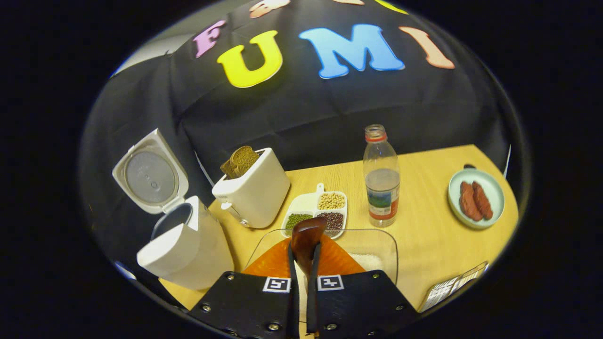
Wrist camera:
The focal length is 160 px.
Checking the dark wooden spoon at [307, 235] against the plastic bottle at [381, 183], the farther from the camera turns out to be the plastic bottle.
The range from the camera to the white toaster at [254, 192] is 36 cm.
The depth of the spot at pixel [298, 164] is 71 cm.
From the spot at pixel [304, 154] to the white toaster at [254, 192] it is 37 cm.
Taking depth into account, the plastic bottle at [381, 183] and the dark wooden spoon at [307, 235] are 17 cm apart.
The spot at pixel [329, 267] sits 9 cm from the camera.
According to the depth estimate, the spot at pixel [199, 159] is 80 cm from the camera.
